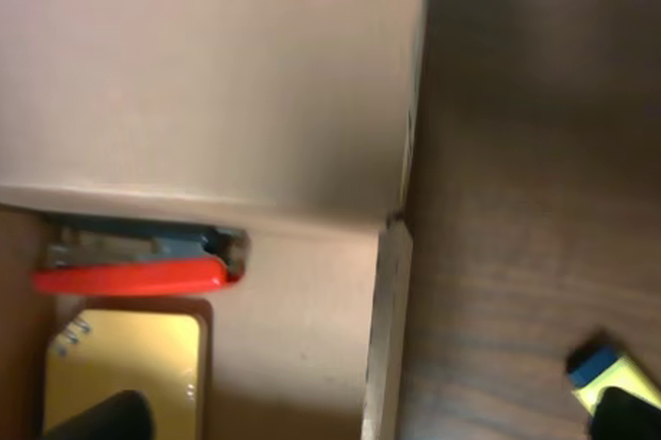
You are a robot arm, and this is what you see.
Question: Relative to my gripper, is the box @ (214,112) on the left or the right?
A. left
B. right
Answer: A.

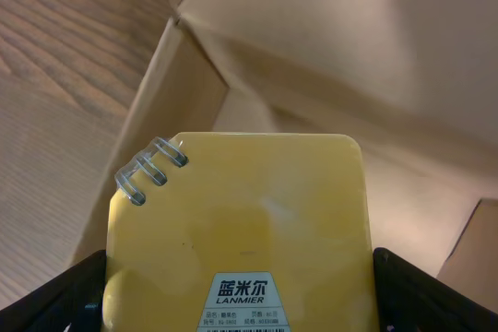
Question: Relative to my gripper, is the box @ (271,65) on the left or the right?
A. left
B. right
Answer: B.

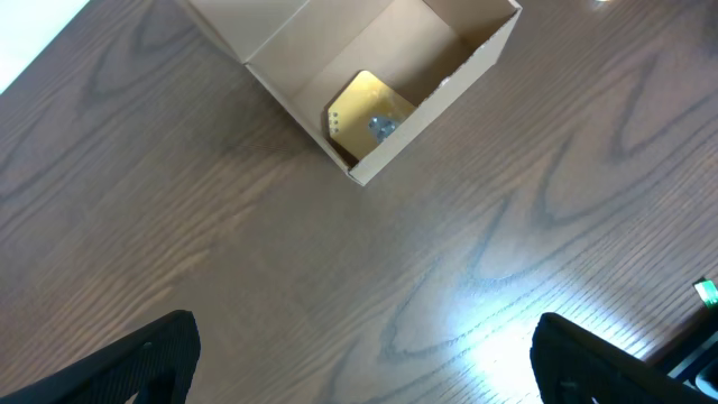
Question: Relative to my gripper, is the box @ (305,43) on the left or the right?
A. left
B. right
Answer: A.

